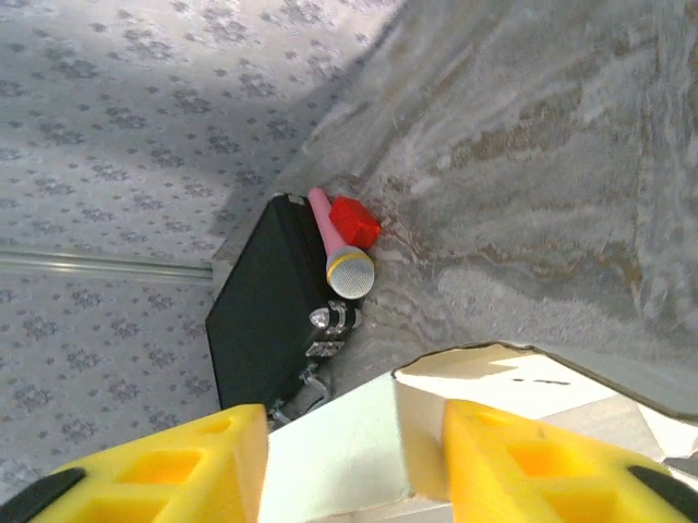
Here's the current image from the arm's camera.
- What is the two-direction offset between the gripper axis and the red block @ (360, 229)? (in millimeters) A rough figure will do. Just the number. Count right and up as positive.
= +11, -91
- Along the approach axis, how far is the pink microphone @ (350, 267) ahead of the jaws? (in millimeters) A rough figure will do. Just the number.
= 328
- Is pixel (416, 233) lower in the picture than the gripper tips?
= no
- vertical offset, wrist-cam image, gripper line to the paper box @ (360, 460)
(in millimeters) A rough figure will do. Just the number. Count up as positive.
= -6
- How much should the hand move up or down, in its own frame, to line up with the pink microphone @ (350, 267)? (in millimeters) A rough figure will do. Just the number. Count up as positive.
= -122
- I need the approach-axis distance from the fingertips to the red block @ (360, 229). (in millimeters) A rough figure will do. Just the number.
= 359
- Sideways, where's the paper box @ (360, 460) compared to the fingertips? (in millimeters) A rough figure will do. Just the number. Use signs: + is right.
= +1
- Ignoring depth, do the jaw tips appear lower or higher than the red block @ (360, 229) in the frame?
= lower
